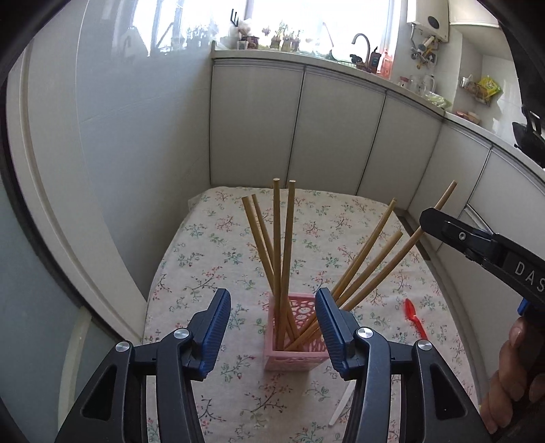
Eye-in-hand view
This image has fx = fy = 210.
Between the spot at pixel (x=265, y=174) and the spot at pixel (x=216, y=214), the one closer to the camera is the spot at pixel (x=216, y=214).
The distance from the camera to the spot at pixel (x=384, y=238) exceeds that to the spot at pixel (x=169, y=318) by 23.2 centimetres.
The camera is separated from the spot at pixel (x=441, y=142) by 79.0 centimetres.
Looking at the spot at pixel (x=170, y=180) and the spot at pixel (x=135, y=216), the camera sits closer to the spot at pixel (x=135, y=216).
